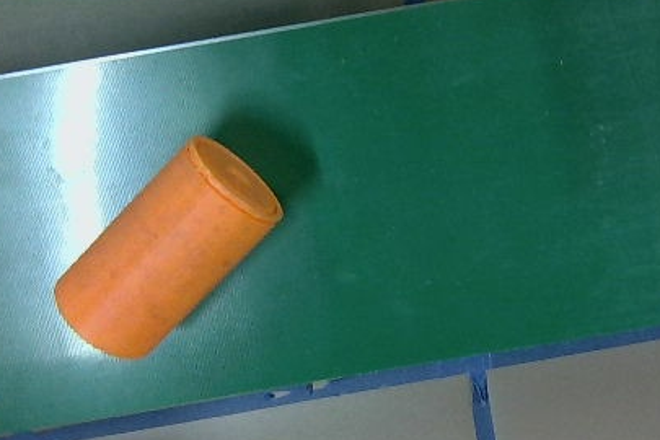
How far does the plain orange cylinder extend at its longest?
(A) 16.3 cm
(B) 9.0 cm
B

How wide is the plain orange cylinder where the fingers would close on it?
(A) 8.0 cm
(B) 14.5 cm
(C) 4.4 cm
C

